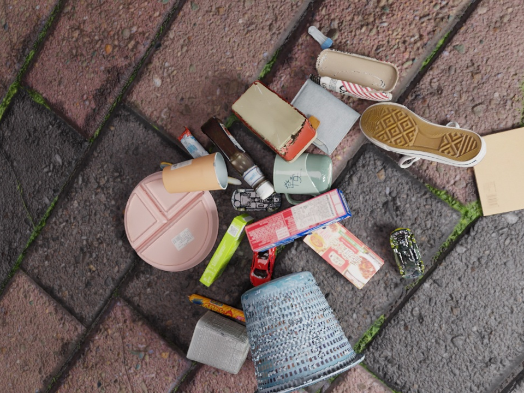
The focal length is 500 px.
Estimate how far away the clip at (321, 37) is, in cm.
100.0
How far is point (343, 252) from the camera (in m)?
1.01
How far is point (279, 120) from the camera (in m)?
0.93
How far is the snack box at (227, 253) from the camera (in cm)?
105.4
